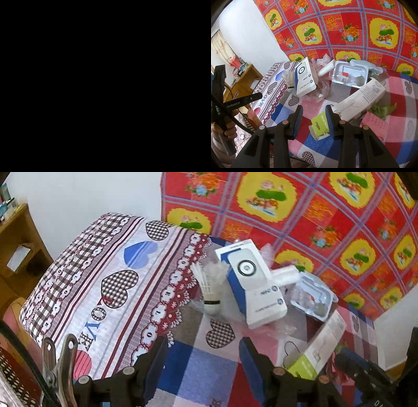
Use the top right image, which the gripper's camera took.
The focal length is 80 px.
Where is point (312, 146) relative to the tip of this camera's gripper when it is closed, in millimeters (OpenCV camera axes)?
(-6, 126, 44)

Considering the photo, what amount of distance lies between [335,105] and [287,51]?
40.7cm

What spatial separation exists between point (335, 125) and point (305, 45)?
0.36m

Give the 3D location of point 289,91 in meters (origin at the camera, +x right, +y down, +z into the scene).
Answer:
(-0.098, 0.020, 0.306)

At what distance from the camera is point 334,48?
0.29m

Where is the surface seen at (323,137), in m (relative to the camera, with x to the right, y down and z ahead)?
(0.022, 0.133, 0.178)

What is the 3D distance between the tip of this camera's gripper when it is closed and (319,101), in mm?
128

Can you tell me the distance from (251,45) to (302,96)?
75.4cm

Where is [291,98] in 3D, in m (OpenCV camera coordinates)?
(-0.092, 0.047, 0.307)

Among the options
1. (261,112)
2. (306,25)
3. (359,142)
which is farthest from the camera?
(261,112)

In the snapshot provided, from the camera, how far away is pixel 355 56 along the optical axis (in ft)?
0.91

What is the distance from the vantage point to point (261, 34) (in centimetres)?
37.2

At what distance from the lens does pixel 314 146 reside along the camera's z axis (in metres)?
0.17

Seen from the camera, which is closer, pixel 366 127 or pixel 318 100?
pixel 366 127

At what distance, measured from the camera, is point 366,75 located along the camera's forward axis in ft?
0.64

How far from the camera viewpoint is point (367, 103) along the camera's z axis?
6.05 inches

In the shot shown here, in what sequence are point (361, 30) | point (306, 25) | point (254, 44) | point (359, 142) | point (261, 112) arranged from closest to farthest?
point (359, 142) < point (361, 30) < point (306, 25) < point (261, 112) < point (254, 44)

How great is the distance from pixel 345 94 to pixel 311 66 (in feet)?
0.50

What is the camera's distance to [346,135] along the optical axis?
5.8 cm

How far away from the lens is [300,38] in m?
0.32

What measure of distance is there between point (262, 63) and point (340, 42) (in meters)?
0.85

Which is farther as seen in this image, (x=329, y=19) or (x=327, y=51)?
(x=327, y=51)

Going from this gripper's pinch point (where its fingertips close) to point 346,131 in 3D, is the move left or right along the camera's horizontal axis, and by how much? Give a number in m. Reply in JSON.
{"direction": "right", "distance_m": 0.029}

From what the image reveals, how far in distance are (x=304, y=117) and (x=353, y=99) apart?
0.16 meters

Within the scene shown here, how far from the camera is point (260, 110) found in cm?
32.6

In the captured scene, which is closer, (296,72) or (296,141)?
(296,141)

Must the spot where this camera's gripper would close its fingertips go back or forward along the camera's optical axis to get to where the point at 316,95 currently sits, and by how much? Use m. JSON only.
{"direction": "forward", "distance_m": 0.114}
